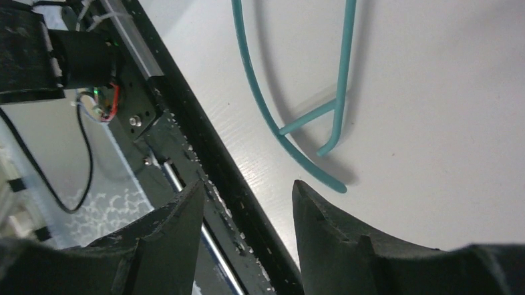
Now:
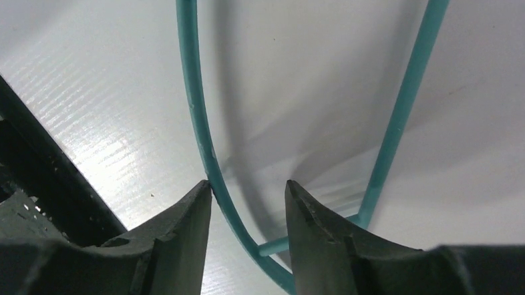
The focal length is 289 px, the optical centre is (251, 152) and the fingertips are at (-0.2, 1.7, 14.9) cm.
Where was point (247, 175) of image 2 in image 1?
[275, 84]
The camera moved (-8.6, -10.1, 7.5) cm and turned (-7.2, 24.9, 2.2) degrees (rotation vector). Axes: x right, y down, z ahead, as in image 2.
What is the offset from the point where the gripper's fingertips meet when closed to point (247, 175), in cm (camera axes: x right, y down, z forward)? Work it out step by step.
In image 1: (275, 84)
Lens distortion: small
With the camera's turn undone = (275, 84) rotated by (7.2, -24.9, -2.2) degrees = (139, 39)
Disparity in y = 39 - 175 = -136 px
Pixels from centre = 39 - 152 = -113 px
Depth = (focal length * move down - pixels from centre * move ahead) / disparity = (289 * (-10.1) - (-113) * 7.5) / (-136) = (-2918.9 - (-847.5)) / (-136) = -2071.4 / (-136) = 15.2 cm
Right of the camera = (x - centre x) * depth / focal length = (247 - 251) * 15.2 / 289 = -0.2 cm
Down from the camera = (y - centre y) * depth / focal length = (175 - 152) * 15.2 / 289 = 1.2 cm
Offset = (right, down, depth) - fingertips = (-0.2, 1.2, 15.2) - (-0.2, 1.7, 14.9) = (0.0, -0.5, 0.3) cm
Between the fingers? maybe
